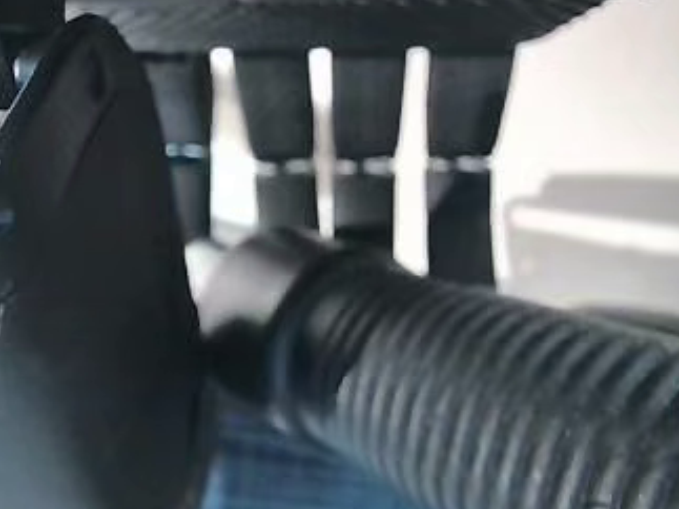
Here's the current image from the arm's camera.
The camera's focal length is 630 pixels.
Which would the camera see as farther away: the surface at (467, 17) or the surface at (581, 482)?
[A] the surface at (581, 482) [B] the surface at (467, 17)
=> B
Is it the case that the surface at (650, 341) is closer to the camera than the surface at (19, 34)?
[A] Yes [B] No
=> B
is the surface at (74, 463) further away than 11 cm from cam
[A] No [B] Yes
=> A
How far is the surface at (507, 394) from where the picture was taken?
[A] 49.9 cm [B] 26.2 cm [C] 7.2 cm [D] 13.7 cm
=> C
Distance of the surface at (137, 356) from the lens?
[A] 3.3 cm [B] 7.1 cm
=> B
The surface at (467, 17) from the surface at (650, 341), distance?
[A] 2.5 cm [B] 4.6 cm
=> B
